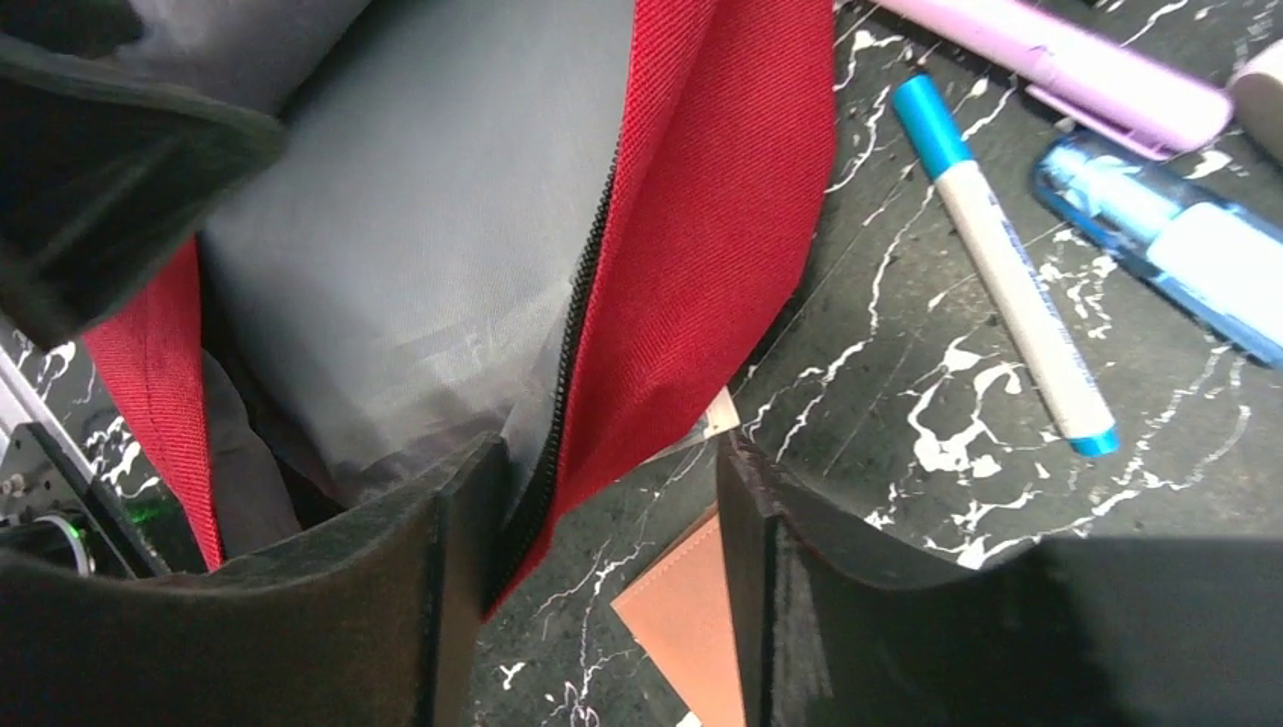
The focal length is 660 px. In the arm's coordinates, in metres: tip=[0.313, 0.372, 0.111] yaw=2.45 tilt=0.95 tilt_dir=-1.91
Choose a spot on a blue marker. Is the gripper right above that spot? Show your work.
Blue marker: at (1044, 344)
Spot straight below the gripper: (608, 447)
Error right in the image ~ 0.097 m
Error up in the image ~ 0.024 m
Image right, in the arm's axes = (cos(yaw), sin(yaw)) = (cos(2.45), sin(2.45)) = (-0.770, 0.638)
Image up, in the arm's axes = (-sin(yaw), cos(yaw)) = (-0.638, -0.770)
Move = error right * image right + error up * image up = 0.097 * (-0.770, 0.638) + 0.024 * (-0.638, -0.770) = (-0.090, 0.043) m
Goal = tip + move = (0.313, 0.372) + (-0.090, 0.043) = (0.223, 0.415) m
Distance to move = sqrt((-0.090)**2 + 0.043**2) = 0.100 m
Lined up (within 0.02 m)? 0.100 >= 0.02, so no
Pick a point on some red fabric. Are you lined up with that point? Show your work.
Red fabric: at (144, 347)
Spot straight below the gripper: (608, 447)
Error right in the image ~ -0.148 m
Error up in the image ~ 0.025 m
Image right, in the arm's axes = (cos(yaw), sin(yaw)) = (cos(2.45), sin(2.45)) = (-0.770, 0.638)
Image up, in the arm's axes = (-sin(yaw), cos(yaw)) = (-0.638, -0.770)
Move = error right * image right + error up * image up = -0.148 * (-0.770, 0.638) + 0.025 * (-0.638, -0.770) = (0.098, -0.114) m
Goal = tip + move = (0.313, 0.372) + (0.098, -0.114) = (0.411, 0.258) m
Distance to move = sqrt(0.098**2 + (-0.114)**2) = 0.150 m
Lined up (within 0.02 m)? 0.150 >= 0.02, so no
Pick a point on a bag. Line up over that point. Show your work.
Bag: at (506, 238)
Spot straight below the gripper: (608, 447)
Error right in the image ~ -0.058 m
Error up in the image ~ 0.059 m
Image right, in the arm's axes = (cos(yaw), sin(yaw)) = (cos(2.45), sin(2.45)) = (-0.770, 0.638)
Image up, in the arm's axes = (-sin(yaw), cos(yaw)) = (-0.638, -0.770)
Move = error right * image right + error up * image up = -0.058 * (-0.770, 0.638) + 0.059 * (-0.638, -0.770) = (0.007, -0.082) m
Goal = tip + move = (0.313, 0.372) + (0.007, -0.082) = (0.320, 0.290) m
Distance to move = sqrt(0.007**2 + (-0.082)**2) = 0.082 m
Lined up before the move (within 0.02 m)? 0.082 >= 0.02, so no
